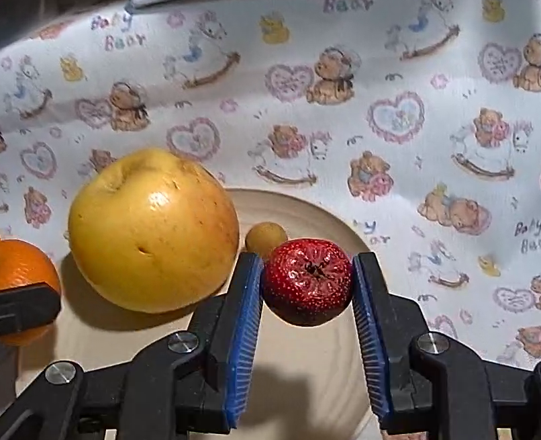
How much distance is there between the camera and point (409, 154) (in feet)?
0.825

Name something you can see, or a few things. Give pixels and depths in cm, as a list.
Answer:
- red strawberry [307,281]: 11.2 cm
- plate [294,410]: 16.8 cm
- apple [153,232]: 18.0 cm

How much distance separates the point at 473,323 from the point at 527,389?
15.4 cm

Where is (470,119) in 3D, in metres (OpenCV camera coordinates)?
(0.123, -0.059, 0.226)

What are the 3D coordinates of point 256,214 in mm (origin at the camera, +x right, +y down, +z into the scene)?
(-9, -3, 249)

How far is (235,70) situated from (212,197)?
0.081 meters

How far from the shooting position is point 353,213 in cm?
26.4

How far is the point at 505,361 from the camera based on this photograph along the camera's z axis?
0.570ft

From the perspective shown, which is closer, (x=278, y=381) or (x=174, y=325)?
(x=278, y=381)

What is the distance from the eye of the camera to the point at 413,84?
0.231 m

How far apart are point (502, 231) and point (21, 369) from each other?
11.60 inches

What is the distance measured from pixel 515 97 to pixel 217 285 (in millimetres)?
206

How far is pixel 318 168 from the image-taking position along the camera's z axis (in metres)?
0.270

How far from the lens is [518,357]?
0.173 m

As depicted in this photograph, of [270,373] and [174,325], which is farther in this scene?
[174,325]

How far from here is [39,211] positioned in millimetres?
305

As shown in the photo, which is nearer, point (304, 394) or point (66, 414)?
point (66, 414)

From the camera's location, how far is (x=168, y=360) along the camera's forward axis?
77 mm
